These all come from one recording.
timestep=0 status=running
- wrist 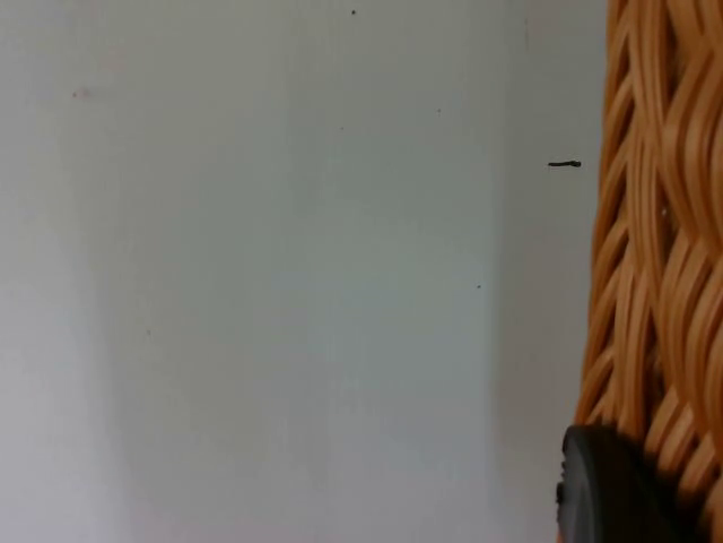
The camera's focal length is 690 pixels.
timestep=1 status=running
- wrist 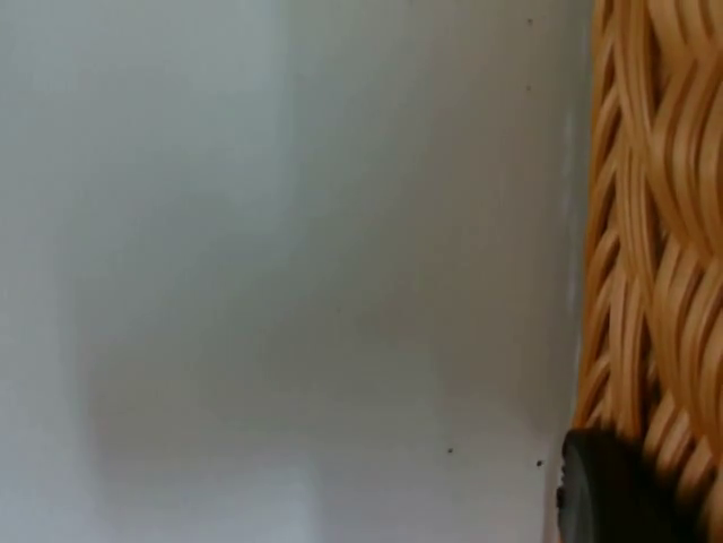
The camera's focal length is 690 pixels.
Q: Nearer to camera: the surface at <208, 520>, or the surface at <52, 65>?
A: The surface at <52, 65>
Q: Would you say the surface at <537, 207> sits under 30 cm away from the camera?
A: Yes
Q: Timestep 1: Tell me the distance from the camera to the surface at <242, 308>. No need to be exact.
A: 12 cm
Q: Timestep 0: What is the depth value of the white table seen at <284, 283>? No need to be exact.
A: 24 cm
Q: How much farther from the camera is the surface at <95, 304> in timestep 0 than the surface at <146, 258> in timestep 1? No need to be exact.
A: 12 cm
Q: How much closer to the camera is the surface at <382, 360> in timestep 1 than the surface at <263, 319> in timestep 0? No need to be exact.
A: 12 cm
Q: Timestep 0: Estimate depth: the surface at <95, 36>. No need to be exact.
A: 21 cm
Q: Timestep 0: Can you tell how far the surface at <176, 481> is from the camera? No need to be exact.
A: 25 cm
